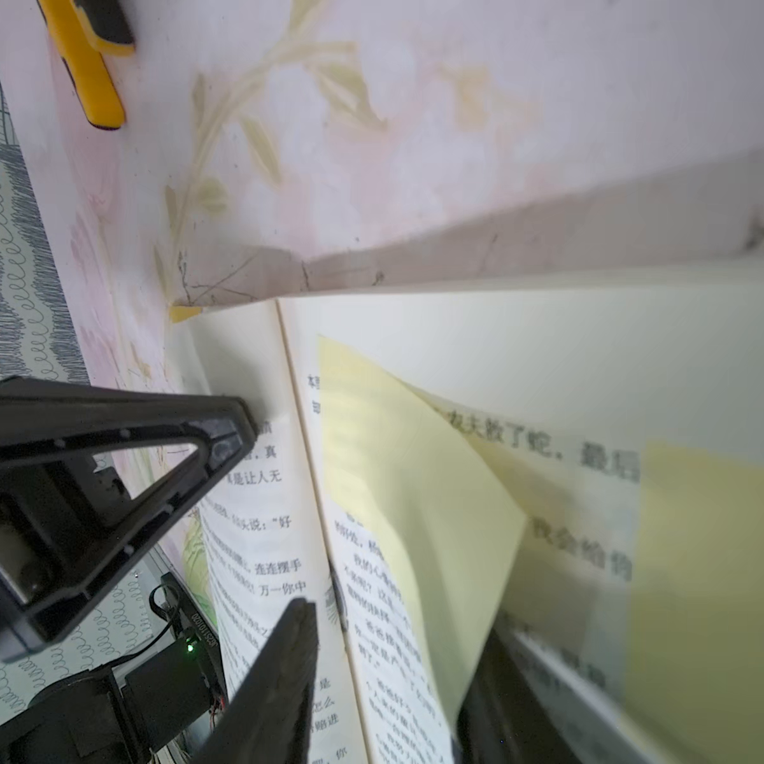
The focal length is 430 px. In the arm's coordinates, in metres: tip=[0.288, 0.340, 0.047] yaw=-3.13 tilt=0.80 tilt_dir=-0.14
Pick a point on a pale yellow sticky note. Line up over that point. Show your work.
Pale yellow sticky note: pixel (409, 479)
Going straight down, the gripper lands at: (402, 597)
Error right in the image: about -0.005 m
Error up in the image: about 0.025 m
Image right, in the arm's axes = (cos(yaw), sin(yaw)) = (cos(-3.13), sin(-3.13)) = (-1.000, -0.012)
Image up, in the arm's axes = (-sin(yaw), cos(yaw)) = (0.012, -1.000)
Move = error right * image right + error up * image up = -0.005 * (-1.000, -0.012) + 0.025 * (0.012, -1.000) = (0.005, -0.025) m
Goal = tip + move = (0.288, 0.340) + (0.005, -0.025) = (0.293, 0.315) m
Length of the move = sqrt(0.005^2 + (-0.025)^2) = 0.025 m
Lined up before the move (within 0.02 m)? 0.025 >= 0.02, so no
